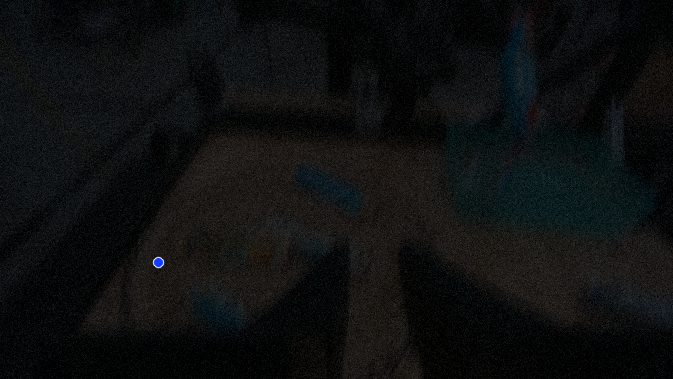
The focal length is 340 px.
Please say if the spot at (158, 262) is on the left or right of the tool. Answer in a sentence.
To reach the spot at (158, 262), the hand has to go left.

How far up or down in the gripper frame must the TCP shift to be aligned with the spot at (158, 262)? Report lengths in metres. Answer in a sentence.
The up/down move of the end effector in its own frame that lines it up with the spot at (158, 262) is 0.160 m down.

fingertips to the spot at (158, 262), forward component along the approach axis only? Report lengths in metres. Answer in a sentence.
To be level with the spot at (158, 262), the gripper must still advance 0.253 m.

